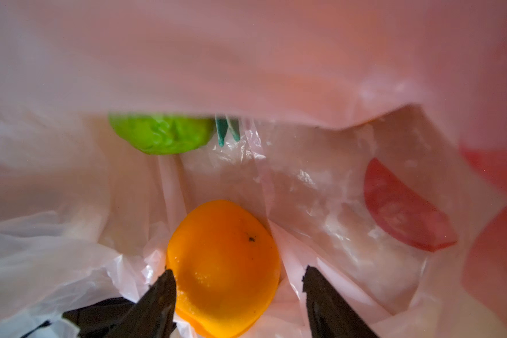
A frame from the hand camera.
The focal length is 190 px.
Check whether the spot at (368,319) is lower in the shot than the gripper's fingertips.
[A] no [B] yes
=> B
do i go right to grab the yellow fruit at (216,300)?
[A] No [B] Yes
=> A
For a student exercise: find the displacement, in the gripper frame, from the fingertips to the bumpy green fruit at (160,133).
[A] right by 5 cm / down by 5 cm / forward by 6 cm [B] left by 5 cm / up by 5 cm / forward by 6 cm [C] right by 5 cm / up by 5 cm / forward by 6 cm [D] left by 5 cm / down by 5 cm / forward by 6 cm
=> B
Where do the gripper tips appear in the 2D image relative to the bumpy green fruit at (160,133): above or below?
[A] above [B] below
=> B
